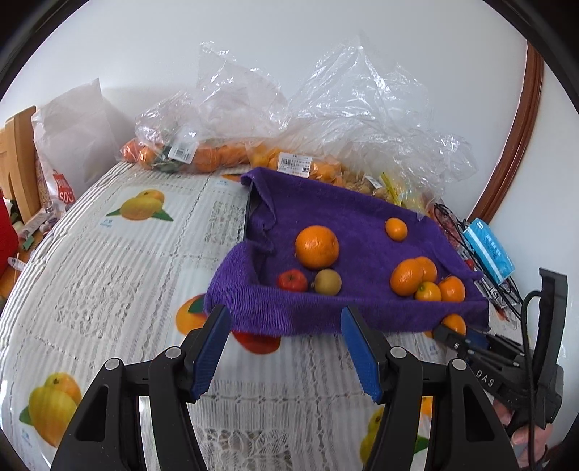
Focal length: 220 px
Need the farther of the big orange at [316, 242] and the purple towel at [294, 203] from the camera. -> The purple towel, I'd say.
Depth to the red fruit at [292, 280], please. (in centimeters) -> Roughly 18.2 cm.
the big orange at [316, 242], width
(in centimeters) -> It's about 4.3 cm across.
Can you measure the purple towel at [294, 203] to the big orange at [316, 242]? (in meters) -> 0.115 m
